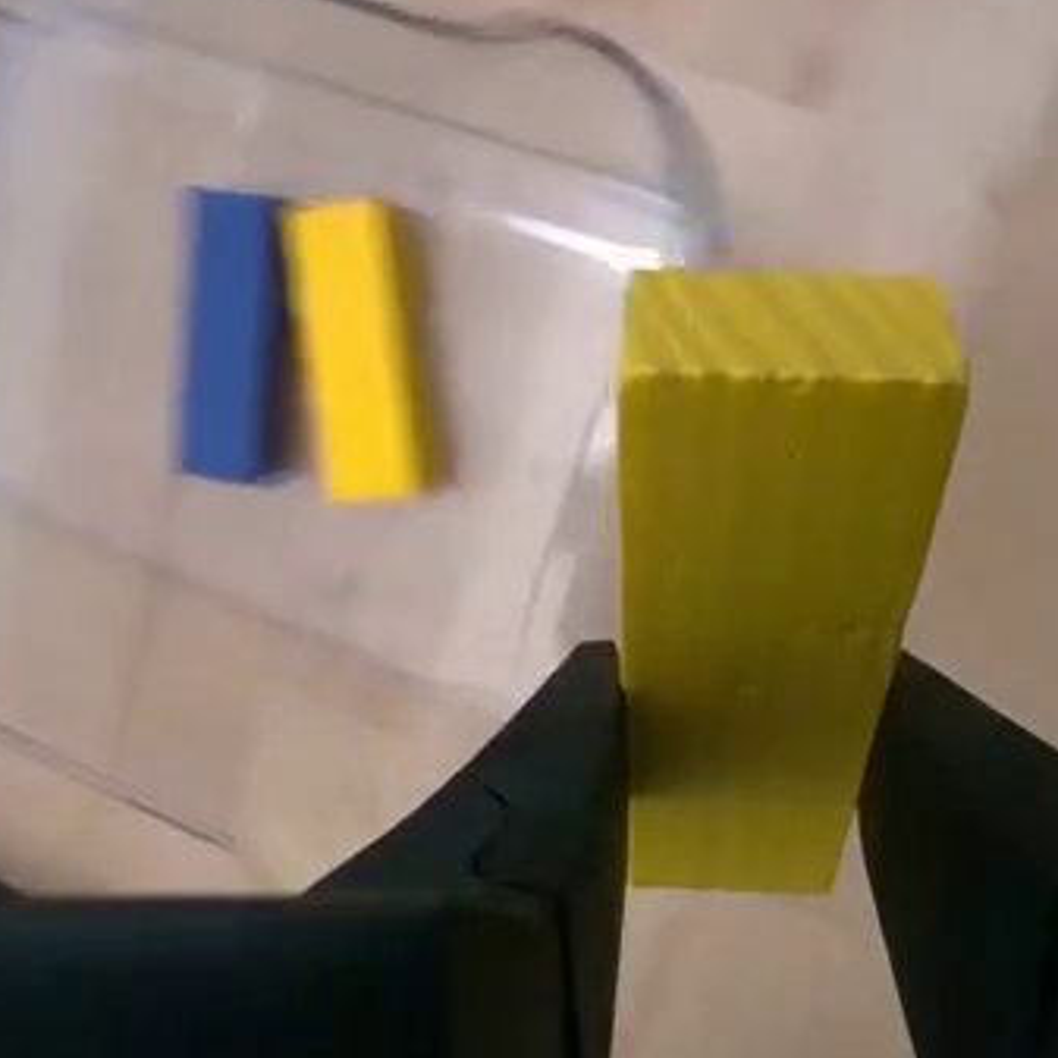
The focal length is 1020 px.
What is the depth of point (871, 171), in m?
0.24
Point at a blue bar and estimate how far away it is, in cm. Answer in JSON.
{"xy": [233, 331], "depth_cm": 26.0}
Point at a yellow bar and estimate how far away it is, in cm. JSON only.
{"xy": [789, 569], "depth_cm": 7.7}
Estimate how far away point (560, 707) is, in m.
0.09
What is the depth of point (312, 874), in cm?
30.4
